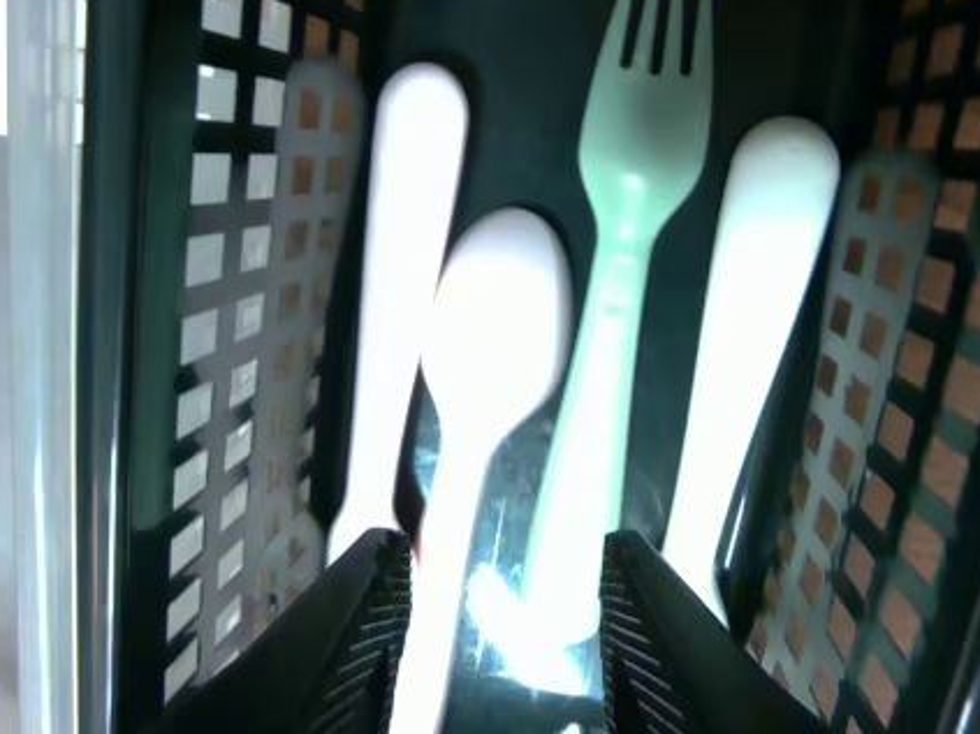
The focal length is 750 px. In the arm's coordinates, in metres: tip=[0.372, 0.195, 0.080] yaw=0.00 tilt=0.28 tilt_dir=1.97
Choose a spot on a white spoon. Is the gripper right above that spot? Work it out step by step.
White spoon: at (499, 320)
Spot straight below the gripper: (541, 409)
Offset right in the picture ≈ -0.009 m
Offset up in the picture ≈ 0.021 m
Picture right, in the arm's axes = (cos(yaw), sin(yaw)) = (cos(0.00), sin(0.00)) = (1.000, 0.000)
Picture up, in the arm's axes = (-sin(yaw), cos(yaw)) = (0.000, 1.000)
Move = offset right × picture right + offset up × picture up = -0.009 × (1.000, 0.000) + 0.021 × (0.000, 1.000) = (-0.009, 0.021) m
Target = tip + move = (0.372, 0.195) + (-0.009, 0.021) = (0.363, 0.216) m
Distance to move = √((-0.009)² + 0.021²) = 0.023 m
Lined up (within 0.02 m)? 0.023 ≥ 0.02, so no
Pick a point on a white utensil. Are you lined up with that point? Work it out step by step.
White utensil: at (422, 100)
Spot straight below the gripper: (541, 409)
Offset right in the picture ≈ -0.025 m
Offset up in the picture ≈ 0.069 m
Picture right, in the arm's axes = (cos(yaw), sin(yaw)) = (cos(0.00), sin(0.00)) = (1.000, 0.000)
Picture up, in the arm's axes = (-sin(yaw), cos(yaw)) = (0.000, 1.000)
Move = offset right × picture right + offset up × picture up = -0.025 × (1.000, 0.000) + 0.069 × (0.000, 1.000) = (-0.025, 0.069) m
Target = tip + move = (0.372, 0.195) + (-0.025, 0.069) = (0.347, 0.264) m
Distance to move = √((-0.025)² + 0.069²) = 0.073 m
Lined up (within 0.02 m)? 0.073 ≥ 0.02, so no
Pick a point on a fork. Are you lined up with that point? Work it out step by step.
Fork: at (642, 133)
Spot straight below the gripper: (541, 409)
Offset right in the picture ≈ 0.021 m
Offset up in the picture ≈ 0.062 m
Picture right, in the arm's axes = (cos(yaw), sin(yaw)) = (cos(0.00), sin(0.00)) = (1.000, 0.000)
Picture up, in the arm's axes = (-sin(yaw), cos(yaw)) = (0.000, 1.000)
Move = offset right × picture right + offset up × picture up = 0.021 × (1.000, 0.000) + 0.062 × (0.000, 1.000) = (0.021, 0.062) m
Target = tip + move = (0.372, 0.195) + (0.021, 0.062) = (0.393, 0.257) m
Distance to move = √(0.021² + 0.062²) = 0.065 m
Lined up (within 0.02 m)? 0.065 ≥ 0.02, so no
